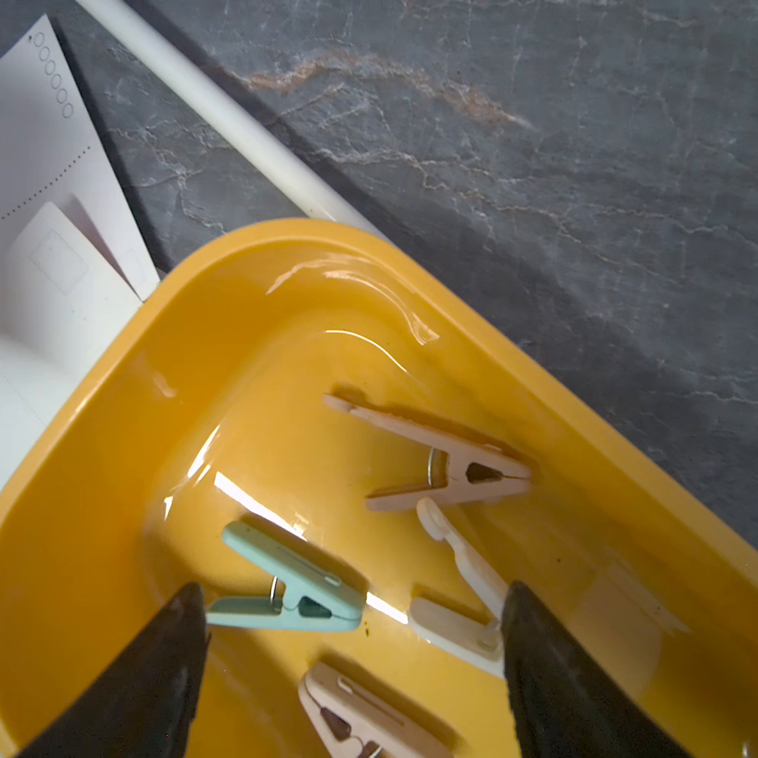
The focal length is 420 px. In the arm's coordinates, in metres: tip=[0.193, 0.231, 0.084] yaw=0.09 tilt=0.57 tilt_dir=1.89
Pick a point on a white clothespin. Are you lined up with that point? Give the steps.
White clothespin: pixel (360, 727)
Where the gripper would land: (377, 528)
Offset right in the picture ≈ -0.005 m
Offset up in the picture ≈ -0.062 m
Picture right, in the arm's axes = (cos(yaw), sin(yaw)) = (cos(0.09), sin(0.09)) = (0.996, 0.090)
Picture up, in the arm's axes = (-sin(yaw), cos(yaw)) = (-0.090, 0.996)
Move = offset right * picture right + offset up * picture up = -0.005 * (0.996, 0.090) + (-0.062) * (-0.090, 0.996) = (0.001, -0.062) m
New position = tip + move = (0.193, 0.231) + (0.001, -0.062) = (0.194, 0.169) m
Distance to move = sqrt(0.001^2 + (-0.062)^2) = 0.062 m
Lined up (within 0.02 m)? 0.062 >= 0.02, so no
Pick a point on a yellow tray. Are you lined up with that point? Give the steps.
Yellow tray: pixel (192, 435)
Where the gripper would land: (377, 528)
Offset right in the picture ≈ -0.073 m
Offset up in the picture ≈ 0.032 m
Picture right, in the arm's axes = (cos(yaw), sin(yaw)) = (cos(0.09), sin(0.09)) = (0.996, 0.090)
Picture up, in the arm's axes = (-sin(yaw), cos(yaw)) = (-0.090, 0.996)
Move = offset right * picture right + offset up * picture up = -0.073 * (0.996, 0.090) + 0.032 * (-0.090, 0.996) = (-0.076, 0.025) m
New position = tip + move = (0.193, 0.231) + (-0.076, 0.025) = (0.117, 0.256) m
Distance to move = sqrt((-0.076)^2 + 0.025^2) = 0.080 m
Lined up (within 0.02 m)? 0.080 >= 0.02, so no
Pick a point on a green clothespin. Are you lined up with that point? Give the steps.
Green clothespin: pixel (318, 606)
Where the gripper would land: (377, 528)
Offset right in the picture ≈ -0.021 m
Offset up in the picture ≈ -0.026 m
Picture right, in the arm's axes = (cos(yaw), sin(yaw)) = (cos(0.09), sin(0.09)) = (0.996, 0.090)
Picture up, in the arm's axes = (-sin(yaw), cos(yaw)) = (-0.090, 0.996)
Move = offset right * picture right + offset up * picture up = -0.021 * (0.996, 0.090) + (-0.026) * (-0.090, 0.996) = (-0.019, -0.028) m
New position = tip + move = (0.193, 0.231) + (-0.019, -0.028) = (0.174, 0.203) m
Distance to move = sqrt((-0.019)^2 + (-0.028)^2) = 0.034 m
Lined up (within 0.02 m)? 0.034 >= 0.02, so no
